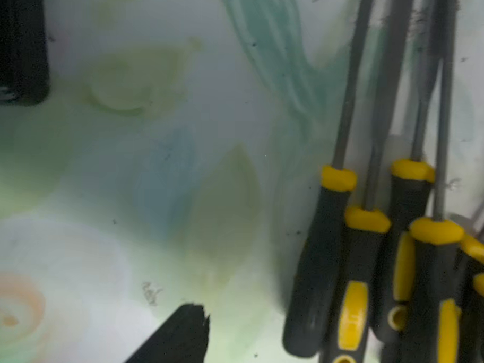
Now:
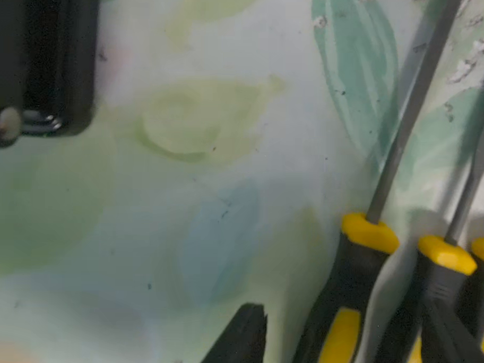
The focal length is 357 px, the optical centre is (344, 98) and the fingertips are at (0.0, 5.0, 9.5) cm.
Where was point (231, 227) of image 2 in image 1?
[174, 168]
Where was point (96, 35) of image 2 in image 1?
[44, 22]
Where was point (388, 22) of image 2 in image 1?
out of view
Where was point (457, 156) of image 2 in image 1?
[365, 89]
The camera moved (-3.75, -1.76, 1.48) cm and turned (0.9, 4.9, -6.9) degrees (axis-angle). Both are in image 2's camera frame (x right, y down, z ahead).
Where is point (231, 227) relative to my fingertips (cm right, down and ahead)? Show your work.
Same point in image 1: (174, 168)
Lens distortion: small
Without the rotation = (174, 168) rotated by (-0.9, -4.9, 6.9) degrees = (126, 153)
Parallax in x = 126 − 231 = -105 px
Pixels from centre = 126 − 344 = -218 px
Depth = (focal length × move right − pixels from centre × move ahead) / parallax = (357 × (-3.75) − (-218) × 1.48) / (-105) = (-1338.75 − (-322.64)) / (-105) = -1016.11 / (-105) = 9.7 cm
Right of the camera ≈ -3.1 cm
Down from the camera ≈ 3.3 cm
From the fingertips = (right, down, depth) − fingertips = (-3.1, 3.3, 9.7) − (0.0, 5.0, 9.5) = (-3.1, -1.7, 0.2) cm
Would the fingertips close on that exact spot? maybe
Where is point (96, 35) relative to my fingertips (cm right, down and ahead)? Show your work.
Same point in image 1: (44, 22)
Lens distortion: small
Without the rotation = (44, 22) rotated by (-0.9, -4.9, 6.9) degrees = (2, -18)
Parallax in x = 2 − 96 = -94 px
Pixels from centre = 2 − 344 = -342 px
Depth = (focal length × move right − pixels from centre × move ahead) / parallax = (357 × (-3.75) − (-342) × 1.48) / (-94) = (-1338.75 − (-506.16)) / (-94) = -832.59 / (-94) = 8.9 cm
Right of the camera = (x − centre x) × depth / focal length = (96 − 344) × 8.9 / 357 = -6.2 cm
Down from the camera = (y − centre y) × depth / focal length = (35 − 98) × 8.9 / 357 = -1.6 cm
From the fingertips = (right, down, depth) − fingertips = (-6.2, -1.6, 8.9) − (0.0, 5.0, 9.5) = (-6.2, -6.6, -0.6) cm
Would the fingertips close on that exact spot? no
